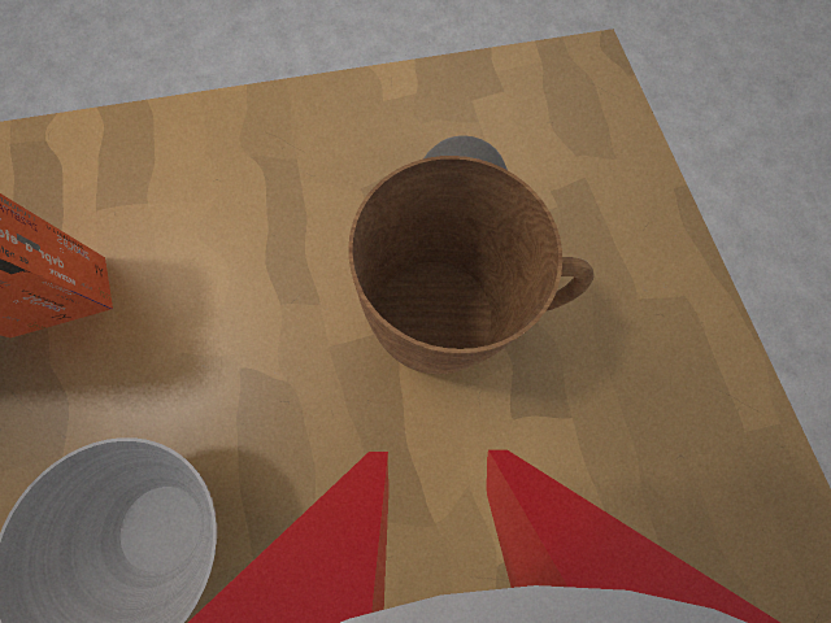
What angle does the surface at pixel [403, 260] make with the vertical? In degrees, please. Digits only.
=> 7
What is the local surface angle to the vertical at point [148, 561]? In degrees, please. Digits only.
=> 90
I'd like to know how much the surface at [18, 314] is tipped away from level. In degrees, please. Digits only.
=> 90
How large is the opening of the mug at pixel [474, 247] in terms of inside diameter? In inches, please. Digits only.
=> 3.8
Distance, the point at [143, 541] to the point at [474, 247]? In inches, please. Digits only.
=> 10.9
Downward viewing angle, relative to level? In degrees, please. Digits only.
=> 73
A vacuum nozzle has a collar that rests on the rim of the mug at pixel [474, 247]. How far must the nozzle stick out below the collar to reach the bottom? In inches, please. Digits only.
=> 4.5
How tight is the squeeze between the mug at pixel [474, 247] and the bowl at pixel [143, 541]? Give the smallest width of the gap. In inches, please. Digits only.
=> 4.6
